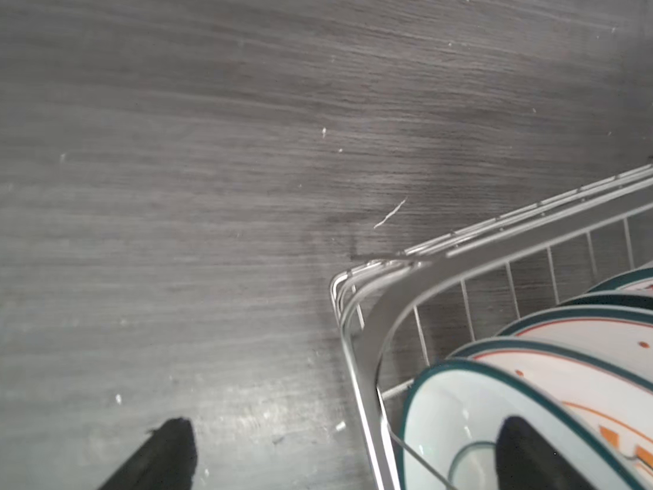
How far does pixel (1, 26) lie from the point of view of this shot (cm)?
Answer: 15.9 cm
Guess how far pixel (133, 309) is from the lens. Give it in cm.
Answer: 19.0 cm
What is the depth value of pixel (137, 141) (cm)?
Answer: 18.0 cm
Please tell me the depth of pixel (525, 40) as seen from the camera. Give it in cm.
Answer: 22.8 cm
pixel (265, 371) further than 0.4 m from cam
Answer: No
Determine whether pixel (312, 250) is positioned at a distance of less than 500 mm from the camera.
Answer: Yes
